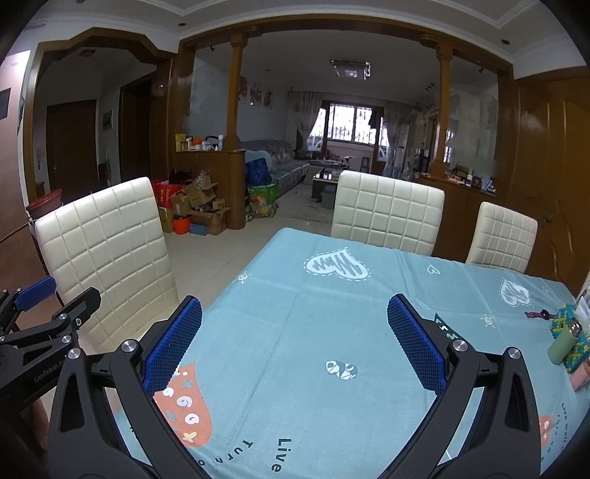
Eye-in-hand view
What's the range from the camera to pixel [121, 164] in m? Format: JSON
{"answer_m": 2.58}
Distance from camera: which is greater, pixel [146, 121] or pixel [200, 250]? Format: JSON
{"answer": "pixel [146, 121]"}
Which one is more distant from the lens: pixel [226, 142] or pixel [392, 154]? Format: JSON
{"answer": "pixel [392, 154]"}
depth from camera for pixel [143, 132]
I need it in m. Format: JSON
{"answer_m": 2.58}
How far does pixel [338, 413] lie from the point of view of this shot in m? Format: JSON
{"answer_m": 0.23}
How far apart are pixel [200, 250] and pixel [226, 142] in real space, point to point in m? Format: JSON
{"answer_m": 1.13}
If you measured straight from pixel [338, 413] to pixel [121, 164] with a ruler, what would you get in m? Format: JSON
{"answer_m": 3.81}
